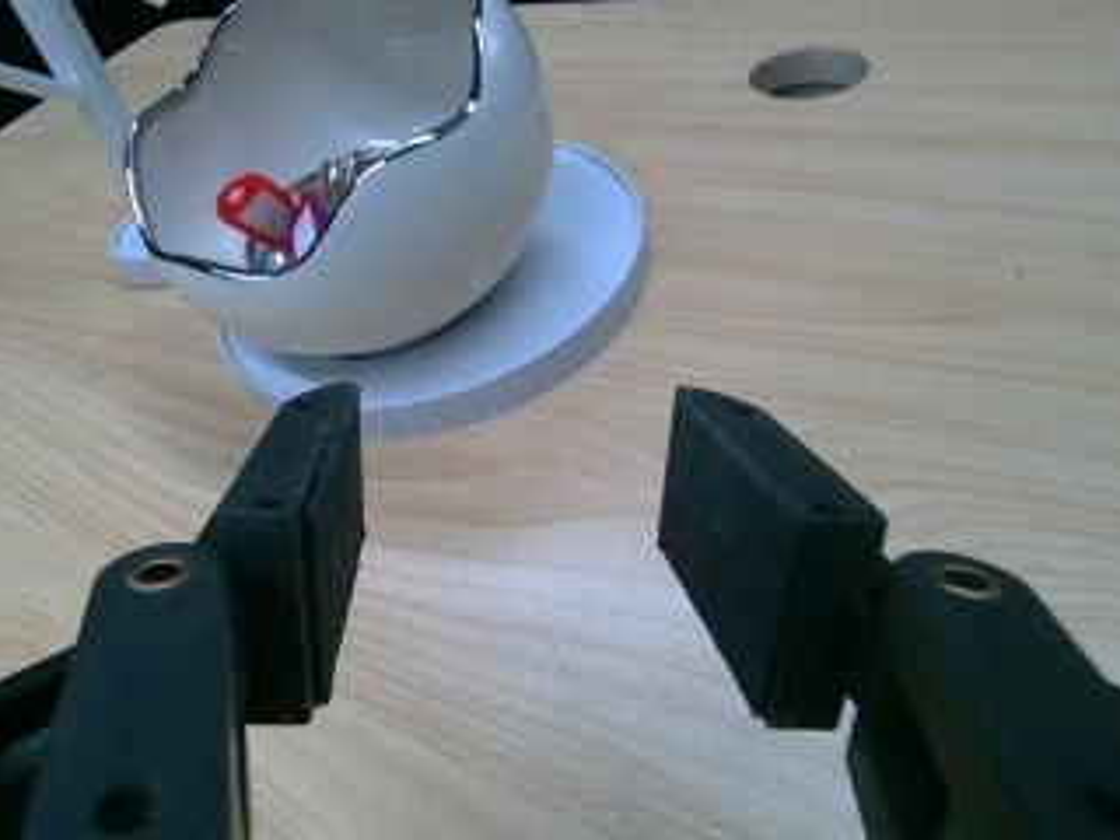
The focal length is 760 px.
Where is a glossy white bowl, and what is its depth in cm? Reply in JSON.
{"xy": [400, 78], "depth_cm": 28.3}
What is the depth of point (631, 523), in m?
0.206
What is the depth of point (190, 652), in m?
0.059
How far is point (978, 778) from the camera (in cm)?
5.1
